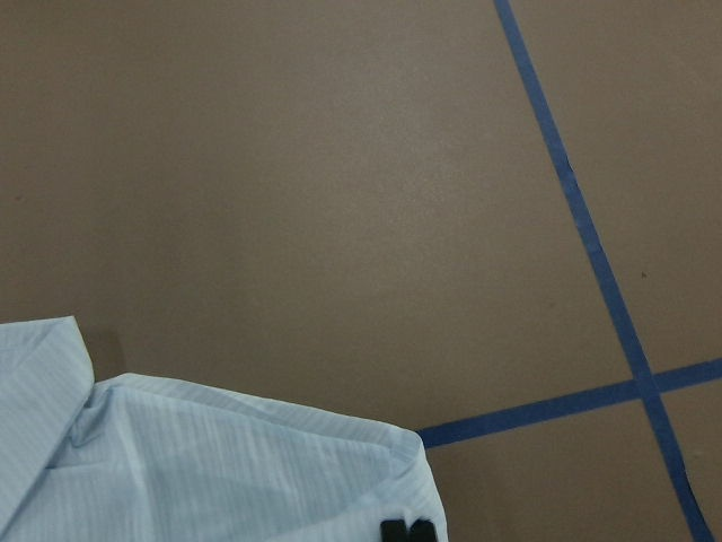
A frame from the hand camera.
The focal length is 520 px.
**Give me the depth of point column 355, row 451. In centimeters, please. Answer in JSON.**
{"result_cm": 26.2}

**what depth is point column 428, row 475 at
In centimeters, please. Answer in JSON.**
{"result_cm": 24.1}

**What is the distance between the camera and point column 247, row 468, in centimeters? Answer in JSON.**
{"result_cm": 25.9}

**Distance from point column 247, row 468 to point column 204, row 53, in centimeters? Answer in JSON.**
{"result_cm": 26.3}

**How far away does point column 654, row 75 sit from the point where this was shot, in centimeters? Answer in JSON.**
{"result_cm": 33.4}

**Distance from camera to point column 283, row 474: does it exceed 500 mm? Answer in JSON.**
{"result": false}

